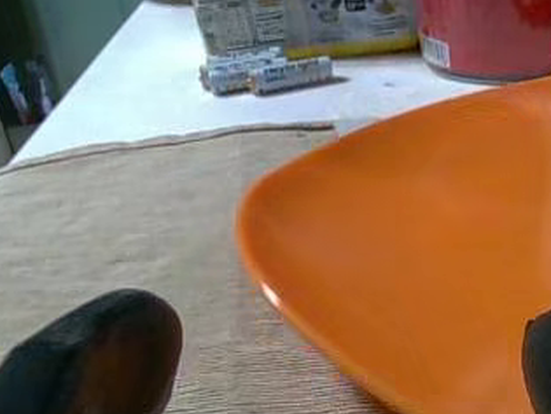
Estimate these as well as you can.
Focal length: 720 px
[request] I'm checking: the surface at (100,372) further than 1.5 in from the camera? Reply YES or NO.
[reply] YES
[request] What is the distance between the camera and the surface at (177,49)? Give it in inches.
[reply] roughly 20.0 in
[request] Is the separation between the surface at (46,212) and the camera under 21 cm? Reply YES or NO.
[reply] NO
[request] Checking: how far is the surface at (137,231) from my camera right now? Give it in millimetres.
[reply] roughly 264 mm
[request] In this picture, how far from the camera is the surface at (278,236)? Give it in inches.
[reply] roughly 8.0 in
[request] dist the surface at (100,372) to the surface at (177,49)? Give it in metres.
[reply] roughly 0.450 m
